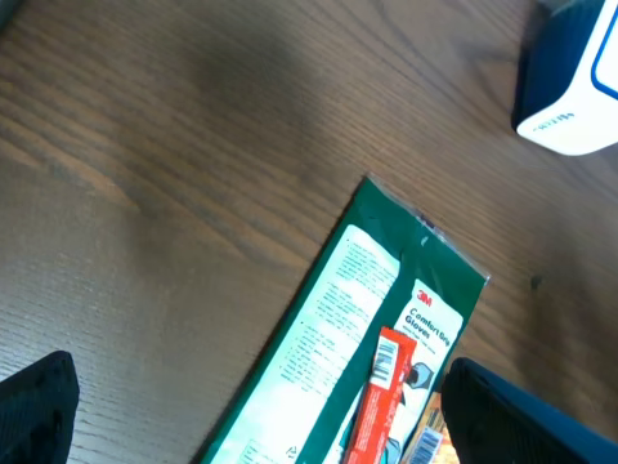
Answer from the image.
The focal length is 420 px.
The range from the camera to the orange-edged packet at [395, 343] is 30.3 centimeters.
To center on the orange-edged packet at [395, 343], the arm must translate right.
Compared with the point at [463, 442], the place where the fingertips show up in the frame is higher.
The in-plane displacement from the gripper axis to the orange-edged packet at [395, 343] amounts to 9.7 centimeters right and 13.3 centimeters down.
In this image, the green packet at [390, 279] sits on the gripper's right.
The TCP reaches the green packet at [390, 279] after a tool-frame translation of 9.5 centimeters right, 9.5 centimeters down and 19.3 centimeters forward.
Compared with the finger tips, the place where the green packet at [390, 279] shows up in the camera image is higher.
